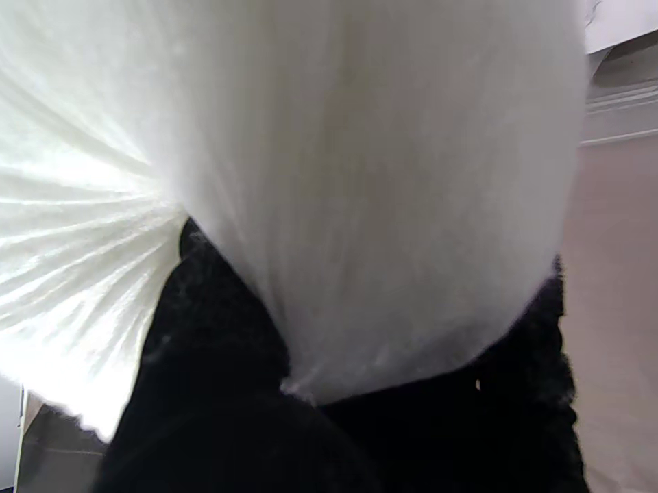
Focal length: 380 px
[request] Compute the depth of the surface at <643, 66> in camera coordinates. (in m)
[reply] 0.346 metres
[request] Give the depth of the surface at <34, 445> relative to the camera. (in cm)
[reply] 86.1 centimetres
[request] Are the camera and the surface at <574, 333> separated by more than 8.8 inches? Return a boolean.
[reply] True
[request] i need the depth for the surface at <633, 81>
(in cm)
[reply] 35.2 centimetres
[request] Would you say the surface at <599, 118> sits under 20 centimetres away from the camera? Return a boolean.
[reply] False
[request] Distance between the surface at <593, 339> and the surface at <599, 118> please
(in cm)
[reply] 22.5 centimetres
